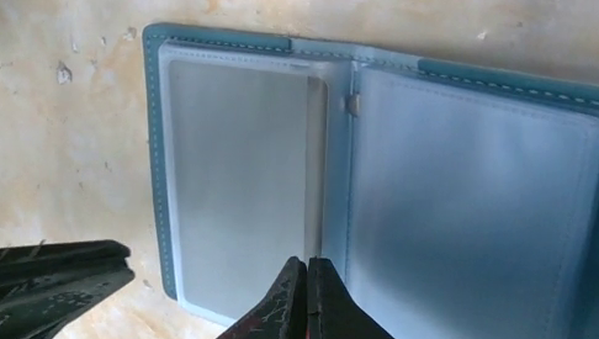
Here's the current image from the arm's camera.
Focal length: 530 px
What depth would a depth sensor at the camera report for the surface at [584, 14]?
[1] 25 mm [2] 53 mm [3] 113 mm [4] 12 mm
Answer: 3
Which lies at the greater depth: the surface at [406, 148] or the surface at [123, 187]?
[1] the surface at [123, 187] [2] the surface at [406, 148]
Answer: 1
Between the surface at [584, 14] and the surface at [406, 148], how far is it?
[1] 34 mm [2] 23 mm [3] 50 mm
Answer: 3
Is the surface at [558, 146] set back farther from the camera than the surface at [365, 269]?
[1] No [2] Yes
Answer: 1
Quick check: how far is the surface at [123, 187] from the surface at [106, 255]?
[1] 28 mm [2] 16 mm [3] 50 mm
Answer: 3
